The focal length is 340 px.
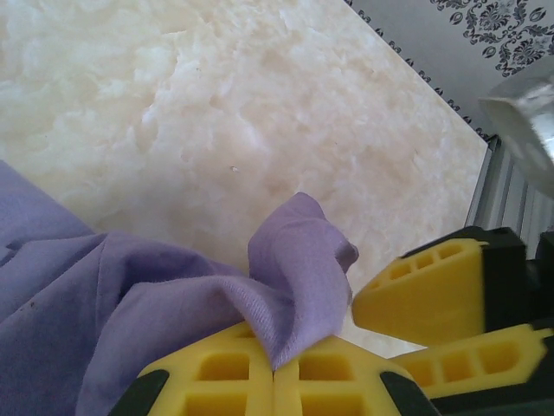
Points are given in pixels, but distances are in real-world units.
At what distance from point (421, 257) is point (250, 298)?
11.0 cm

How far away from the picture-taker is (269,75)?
302mm

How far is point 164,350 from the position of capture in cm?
11.1

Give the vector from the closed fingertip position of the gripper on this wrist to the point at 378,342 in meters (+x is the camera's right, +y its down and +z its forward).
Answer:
(0.079, 0.063, 0.157)

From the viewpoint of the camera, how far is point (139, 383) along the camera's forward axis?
6.0 centimetres

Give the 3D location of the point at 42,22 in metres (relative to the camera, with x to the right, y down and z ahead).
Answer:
(-0.154, -0.127, 0.227)

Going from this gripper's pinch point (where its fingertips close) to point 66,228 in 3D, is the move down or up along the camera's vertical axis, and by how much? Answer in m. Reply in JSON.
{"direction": "up", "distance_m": 0.025}

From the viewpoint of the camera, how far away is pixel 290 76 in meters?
0.313

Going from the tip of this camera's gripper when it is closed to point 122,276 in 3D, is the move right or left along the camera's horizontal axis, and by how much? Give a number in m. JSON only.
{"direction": "left", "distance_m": 0.070}

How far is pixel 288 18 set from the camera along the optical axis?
0.342m

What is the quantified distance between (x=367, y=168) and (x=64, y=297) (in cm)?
25.5

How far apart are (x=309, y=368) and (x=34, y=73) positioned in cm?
24.3

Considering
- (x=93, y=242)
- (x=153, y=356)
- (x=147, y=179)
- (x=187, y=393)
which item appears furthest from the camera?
(x=147, y=179)

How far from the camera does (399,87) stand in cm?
38.4

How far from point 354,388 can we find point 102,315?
131 millimetres

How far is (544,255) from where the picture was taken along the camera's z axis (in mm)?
126

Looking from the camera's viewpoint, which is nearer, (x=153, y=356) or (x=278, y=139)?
(x=153, y=356)

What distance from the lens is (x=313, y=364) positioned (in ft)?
0.239

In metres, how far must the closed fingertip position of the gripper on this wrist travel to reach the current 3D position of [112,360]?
0.071

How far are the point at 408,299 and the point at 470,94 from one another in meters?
0.422

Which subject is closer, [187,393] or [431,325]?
[187,393]

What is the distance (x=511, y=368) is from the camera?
8.8 centimetres

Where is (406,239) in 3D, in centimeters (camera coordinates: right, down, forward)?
(12.0, 2.6, 30.2)

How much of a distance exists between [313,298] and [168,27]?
0.906 ft

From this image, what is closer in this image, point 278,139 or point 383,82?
point 278,139

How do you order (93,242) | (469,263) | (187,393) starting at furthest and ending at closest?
(93,242), (469,263), (187,393)

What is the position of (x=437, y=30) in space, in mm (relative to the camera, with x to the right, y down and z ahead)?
(213, -230, 431)
